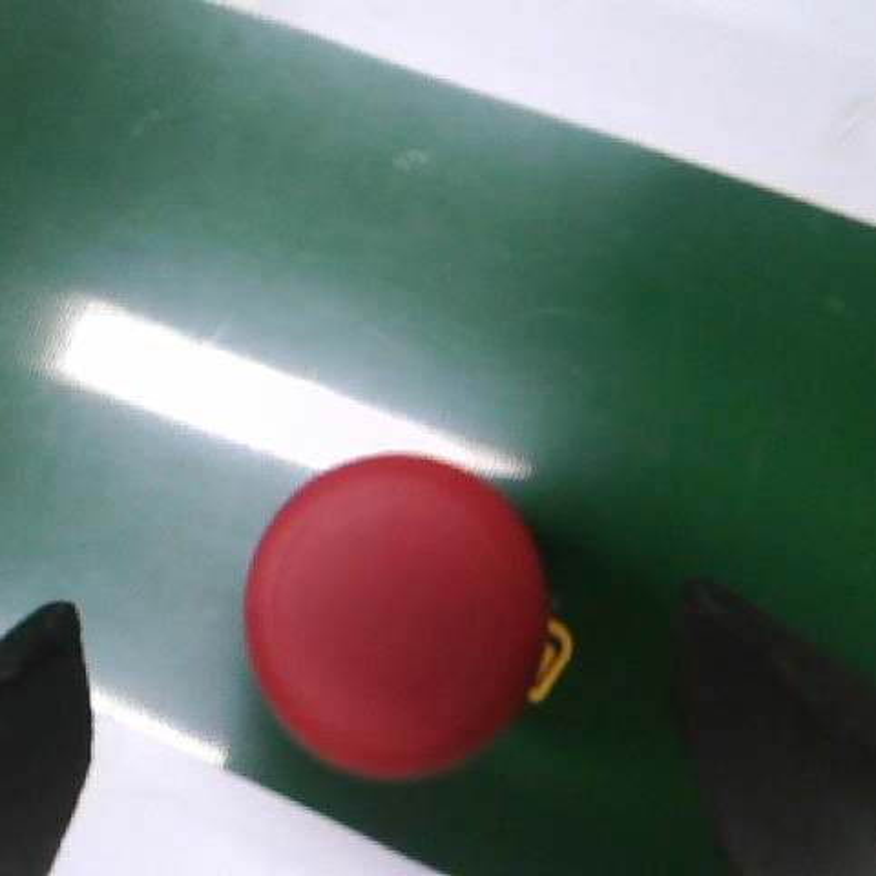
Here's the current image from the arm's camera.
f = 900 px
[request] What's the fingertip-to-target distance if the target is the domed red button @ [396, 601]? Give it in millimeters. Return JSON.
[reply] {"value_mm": 8}
